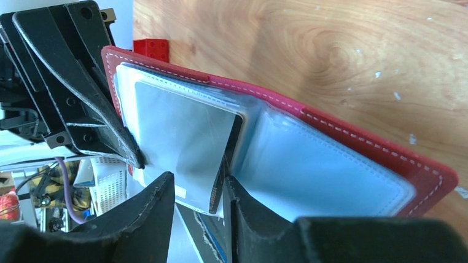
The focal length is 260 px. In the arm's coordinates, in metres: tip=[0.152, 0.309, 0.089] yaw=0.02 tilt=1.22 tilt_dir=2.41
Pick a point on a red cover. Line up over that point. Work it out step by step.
Red cover: at (432, 177)
Going straight down, the gripper lands at: (198, 177)
Error right in the image: about 0.089 m
Error up in the image: about 0.018 m
Image right, in the arm's axes = (cos(yaw), sin(yaw)) = (cos(0.02), sin(0.02)) = (1.000, 0.020)
Image up, in the arm's axes = (-sin(yaw), cos(yaw)) = (-0.020, 1.000)
Move = error right * image right + error up * image up = 0.089 * (1.000, 0.020) + 0.018 * (-0.020, 1.000) = (0.089, 0.020) m
New position = tip + move = (0.152, 0.309) + (0.089, 0.020) = (0.241, 0.329) m
Distance to move = sqrt(0.089^2 + 0.020^2) = 0.091 m
Already lined up (within 0.02 m)? 0.091 >= 0.02, so no
